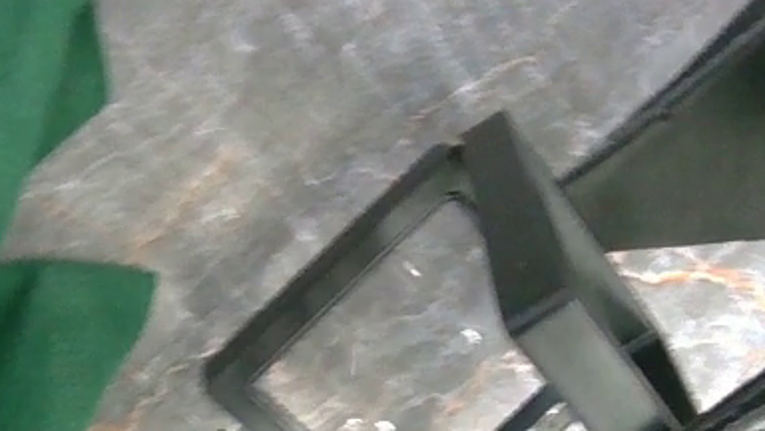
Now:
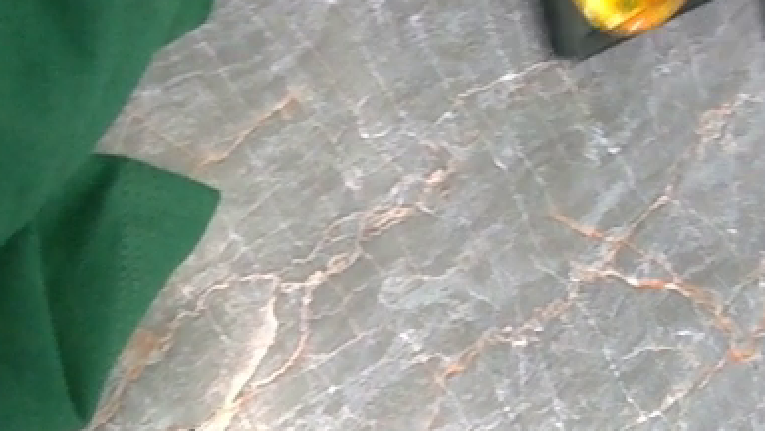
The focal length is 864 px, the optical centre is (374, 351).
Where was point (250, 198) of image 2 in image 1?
[195, 271]
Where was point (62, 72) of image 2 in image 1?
out of view
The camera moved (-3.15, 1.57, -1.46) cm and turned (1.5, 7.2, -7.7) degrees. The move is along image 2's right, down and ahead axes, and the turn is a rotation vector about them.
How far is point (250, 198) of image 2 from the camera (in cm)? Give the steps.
Same point in image 1: (195, 271)
Lens distortion: small
Corrected for the turn = (195, 271) rotated by (-1.5, -7.2, 7.7) degrees = (90, 260)
Shift in x = 90 - 250 = -160 px
Pixels from centre = 90 - 374 = -284 px
Depth = (focal length * move right - pixels from centre * move ahead) / shift = (864 * (-3.15) - (-284) * (-1.46)) / (-160) = (-2721.6 - 414.64) / (-160) = -3136.24 / (-160) = 19.6 cm
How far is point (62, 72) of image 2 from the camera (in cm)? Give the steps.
Same point in image 1: out of view, so can't triangulate
Estimated depth ≈ 13.6 cm
